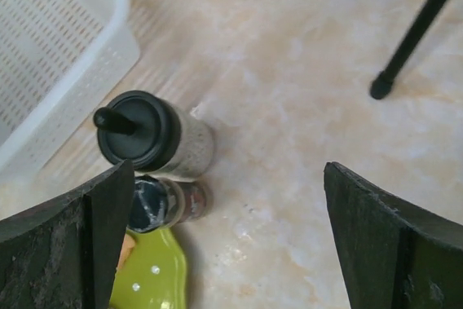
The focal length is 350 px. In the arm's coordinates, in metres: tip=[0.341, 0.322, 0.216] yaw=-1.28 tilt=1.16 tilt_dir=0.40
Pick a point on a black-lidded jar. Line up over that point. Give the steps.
Black-lidded jar: at (150, 134)
Where the gripper would land: (279, 198)
Offset right in the image ≈ -0.081 m
Offset up in the image ≈ 0.040 m
Image right, in the arm's axes = (cos(yaw), sin(yaw)) = (cos(-1.28), sin(-1.28)) = (0.287, -0.958)
Image up, in the arm's axes = (-sin(yaw), cos(yaw)) = (0.958, 0.287)
Move = offset right × image right + offset up × image up = -0.081 × (0.287, -0.958) + 0.040 × (0.958, 0.287) = (0.015, 0.089) m
Goal = tip + move = (0.341, 0.322) + (0.015, 0.089) = (0.356, 0.411) m
Distance to move = √(0.015² + 0.089²) = 0.090 m
Lined up before moving (within 0.02 m)? 0.090 ≥ 0.02, so no
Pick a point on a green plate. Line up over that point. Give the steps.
Green plate: at (147, 293)
Where the gripper would land: (279, 198)
Offset right in the image ≈ -0.128 m
Offset up in the image ≈ -0.089 m
Image right, in the arm's axes = (cos(yaw), sin(yaw)) = (cos(-1.28), sin(-1.28)) = (0.287, -0.958)
Image up, in the arm's axes = (-sin(yaw), cos(yaw)) = (0.958, 0.287)
Move = offset right × image right + offset up × image up = -0.128 × (0.287, -0.958) + (-0.089) × (0.958, 0.287) = (-0.122, 0.097) m
Goal = tip + move = (0.341, 0.322) + (-0.122, 0.097) = (0.219, 0.419) m
Distance to move = √((-0.122)² + 0.097²) = 0.156 m
Lined up before moving (within 0.02 m)? 0.156 ≥ 0.02, so no
